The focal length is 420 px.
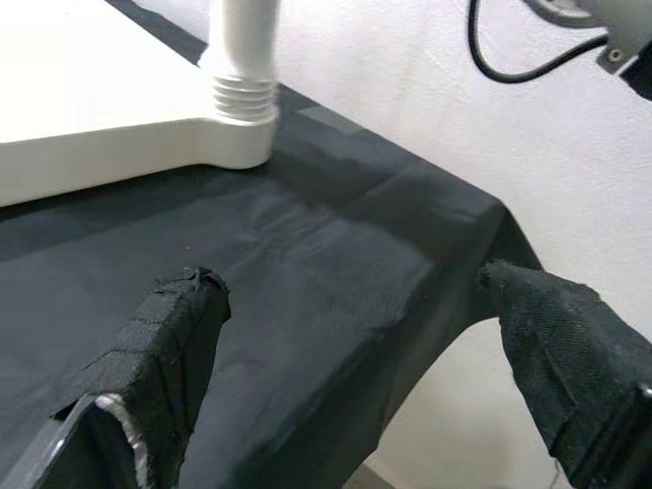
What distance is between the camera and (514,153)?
42.5 cm

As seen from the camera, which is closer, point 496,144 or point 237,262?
point 237,262

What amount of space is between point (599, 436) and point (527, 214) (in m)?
0.42

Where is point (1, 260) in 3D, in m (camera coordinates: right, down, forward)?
(-0.170, 0.009, 0.214)

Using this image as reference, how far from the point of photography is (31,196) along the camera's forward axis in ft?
0.80

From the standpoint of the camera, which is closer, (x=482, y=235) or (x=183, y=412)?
(x=183, y=412)

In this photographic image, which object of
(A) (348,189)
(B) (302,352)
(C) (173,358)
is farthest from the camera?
(A) (348,189)

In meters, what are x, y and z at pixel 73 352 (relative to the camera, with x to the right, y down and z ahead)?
(-0.114, 0.050, 0.185)

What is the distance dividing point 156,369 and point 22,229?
22.4 centimetres

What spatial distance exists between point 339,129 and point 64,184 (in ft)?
0.94

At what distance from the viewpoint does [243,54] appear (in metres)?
0.28

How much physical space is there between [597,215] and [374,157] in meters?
0.23

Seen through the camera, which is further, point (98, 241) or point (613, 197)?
point (613, 197)

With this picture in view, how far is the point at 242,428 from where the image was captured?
177 millimetres

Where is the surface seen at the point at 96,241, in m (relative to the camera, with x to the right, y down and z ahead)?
(-0.136, 0.000, 0.241)

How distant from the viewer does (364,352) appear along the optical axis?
0.23 m

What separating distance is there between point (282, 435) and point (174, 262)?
0.12 meters

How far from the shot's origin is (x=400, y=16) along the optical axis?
0.43 m

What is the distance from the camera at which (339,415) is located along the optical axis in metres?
0.21

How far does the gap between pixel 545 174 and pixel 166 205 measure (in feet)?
1.19

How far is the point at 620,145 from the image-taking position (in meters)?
0.38

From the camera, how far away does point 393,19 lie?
0.43 m

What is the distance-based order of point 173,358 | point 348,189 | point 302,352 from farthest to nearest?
point 348,189, point 302,352, point 173,358
